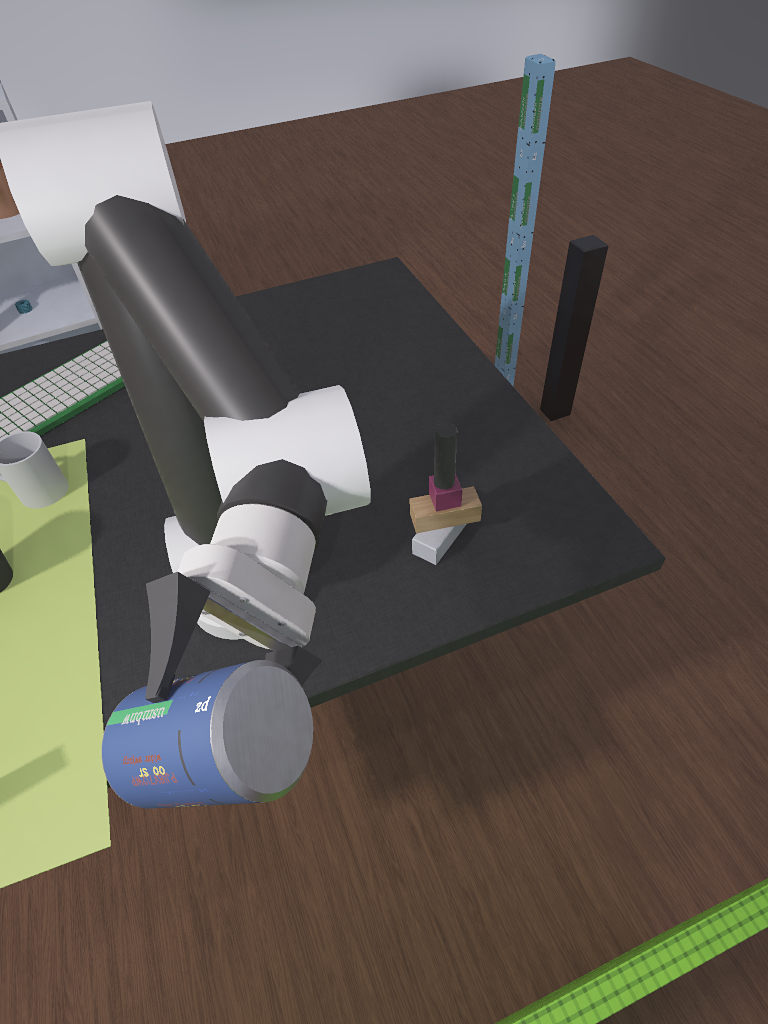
Looking through the camera, the spot at 763,545 is about 1.84 m away.
Looking through the camera, the spot at 246,278 is about 3.03 m away.
Looking through the camera, the block at 445,517 is about 0.78 m away.
